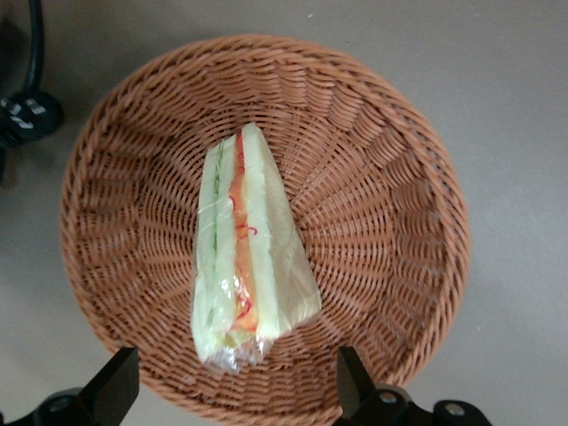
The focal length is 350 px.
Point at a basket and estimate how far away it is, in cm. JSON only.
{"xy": [374, 191], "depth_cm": 25.4}
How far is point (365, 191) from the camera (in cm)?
25.6
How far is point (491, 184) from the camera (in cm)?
25.7
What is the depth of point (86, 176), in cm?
22.6
